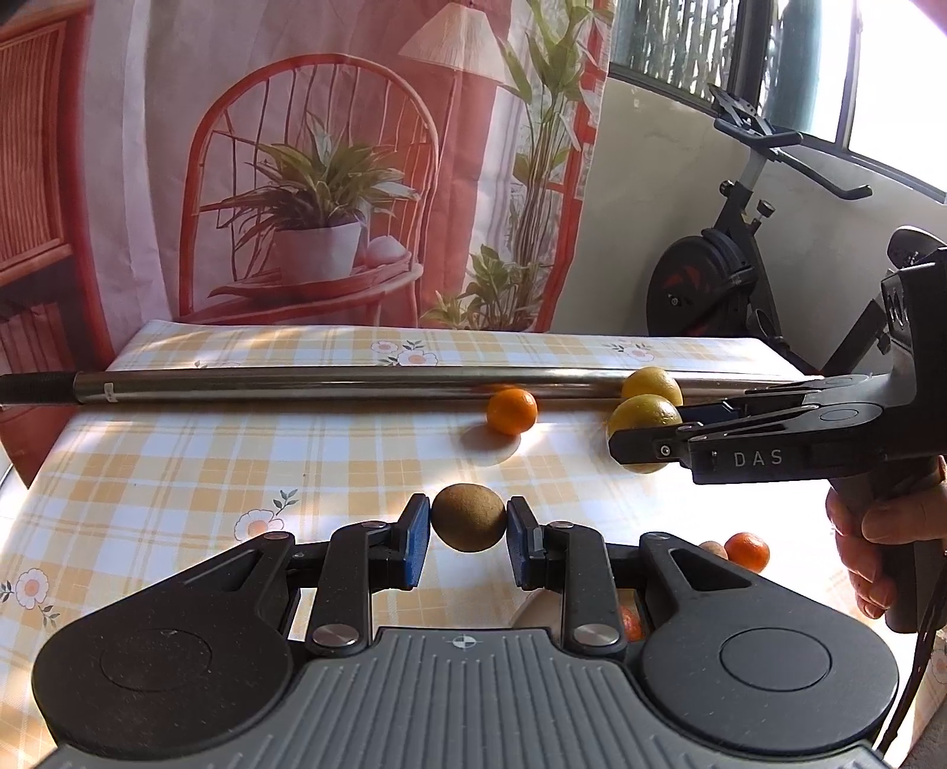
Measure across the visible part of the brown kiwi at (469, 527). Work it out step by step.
True size ≈ 2.4 cm
Edge pixels: (469, 483), (469, 552)
Apparent size = 552 − 483 = 69 px
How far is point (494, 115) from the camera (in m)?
0.67
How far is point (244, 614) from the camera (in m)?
0.06
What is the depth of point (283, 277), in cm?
56.7
